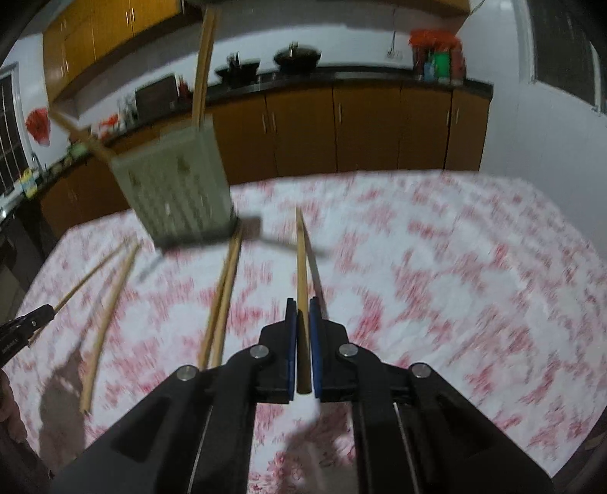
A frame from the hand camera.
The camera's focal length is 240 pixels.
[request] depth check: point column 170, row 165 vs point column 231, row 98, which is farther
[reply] Point column 231, row 98
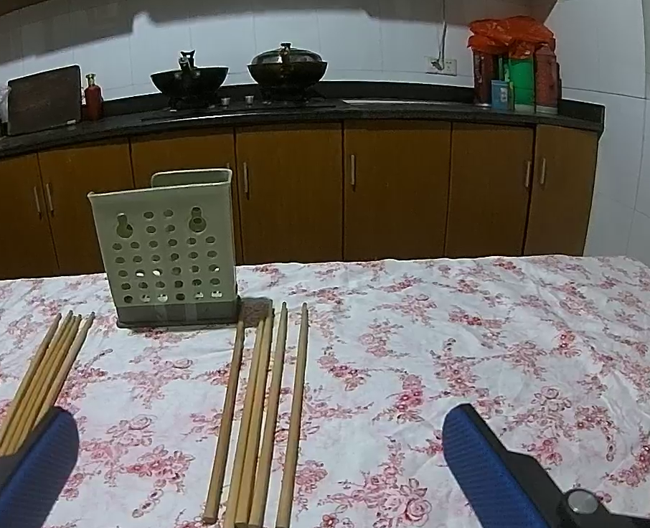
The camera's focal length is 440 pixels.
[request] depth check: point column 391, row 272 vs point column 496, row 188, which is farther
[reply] Point column 496, row 188
